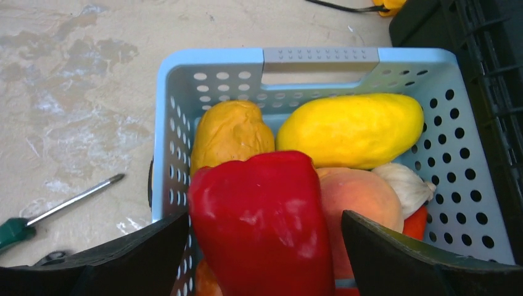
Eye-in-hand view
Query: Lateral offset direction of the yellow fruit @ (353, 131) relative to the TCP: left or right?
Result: The answer is right.
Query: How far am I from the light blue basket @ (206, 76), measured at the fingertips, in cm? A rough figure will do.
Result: Around 10 centimeters, I'd say.
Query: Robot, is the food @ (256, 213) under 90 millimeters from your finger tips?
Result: yep
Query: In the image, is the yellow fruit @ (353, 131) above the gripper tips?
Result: Yep.
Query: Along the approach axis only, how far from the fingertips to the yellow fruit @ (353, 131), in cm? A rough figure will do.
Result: Close to 7 centimeters.
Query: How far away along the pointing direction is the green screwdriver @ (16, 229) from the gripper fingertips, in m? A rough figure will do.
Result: 0.02 meters in the pointing direction.
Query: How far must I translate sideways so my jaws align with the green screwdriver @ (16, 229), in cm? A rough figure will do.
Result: Looks like 18 centimeters to the left.
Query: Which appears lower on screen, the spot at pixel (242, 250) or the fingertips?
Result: The spot at pixel (242, 250) is lower in the image.
